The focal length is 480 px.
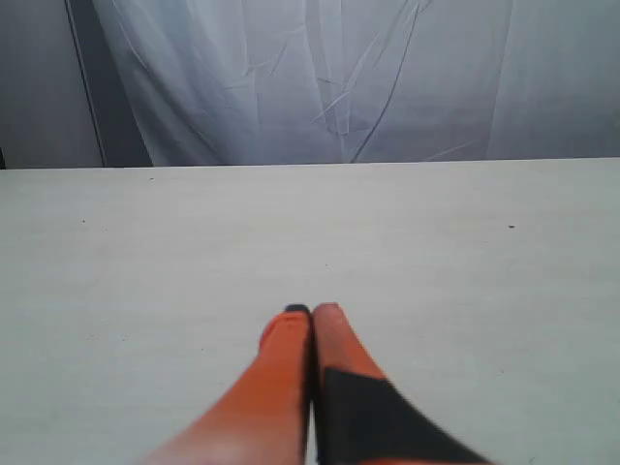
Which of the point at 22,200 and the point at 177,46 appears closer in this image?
the point at 22,200

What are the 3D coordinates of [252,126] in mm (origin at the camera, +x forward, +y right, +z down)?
(829, -97, -147)

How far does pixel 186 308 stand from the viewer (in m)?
0.42

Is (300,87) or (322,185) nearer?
(322,185)

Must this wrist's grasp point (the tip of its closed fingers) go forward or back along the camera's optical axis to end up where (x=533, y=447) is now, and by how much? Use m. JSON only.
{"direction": "forward", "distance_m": 0.182}

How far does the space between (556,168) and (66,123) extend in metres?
0.79

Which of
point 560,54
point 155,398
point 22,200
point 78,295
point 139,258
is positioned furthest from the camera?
point 560,54

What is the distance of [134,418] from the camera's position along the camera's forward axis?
32.2 cm

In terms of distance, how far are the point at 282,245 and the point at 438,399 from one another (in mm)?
230

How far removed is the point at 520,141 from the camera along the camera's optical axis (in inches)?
32.47

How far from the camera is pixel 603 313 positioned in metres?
0.41

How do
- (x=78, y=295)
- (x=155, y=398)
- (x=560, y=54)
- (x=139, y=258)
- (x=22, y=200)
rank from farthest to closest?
(x=560, y=54), (x=22, y=200), (x=139, y=258), (x=78, y=295), (x=155, y=398)

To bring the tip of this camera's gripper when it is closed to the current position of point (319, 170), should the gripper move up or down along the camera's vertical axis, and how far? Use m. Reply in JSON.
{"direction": "up", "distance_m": 0.091}

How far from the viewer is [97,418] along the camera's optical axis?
32.3 centimetres

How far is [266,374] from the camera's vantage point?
8.3 cm

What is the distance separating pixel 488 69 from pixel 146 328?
2.120 feet

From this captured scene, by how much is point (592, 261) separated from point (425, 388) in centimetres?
25.5

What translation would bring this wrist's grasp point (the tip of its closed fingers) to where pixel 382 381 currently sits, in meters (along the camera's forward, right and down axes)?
(-0.037, 0.011, -0.002)

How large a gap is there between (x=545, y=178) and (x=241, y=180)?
41.4cm

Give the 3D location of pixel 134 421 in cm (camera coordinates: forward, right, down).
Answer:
(32.1, -11.6, 14.0)

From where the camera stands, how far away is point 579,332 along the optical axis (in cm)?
39.0

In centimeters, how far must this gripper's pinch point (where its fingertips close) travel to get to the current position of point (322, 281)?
33.3

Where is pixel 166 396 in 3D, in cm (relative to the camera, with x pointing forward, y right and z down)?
(33.8, -10.0, 13.0)

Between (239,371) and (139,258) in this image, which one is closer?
(239,371)

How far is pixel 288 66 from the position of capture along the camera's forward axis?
0.77m

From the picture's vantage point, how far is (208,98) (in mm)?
815

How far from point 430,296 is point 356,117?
44.3cm
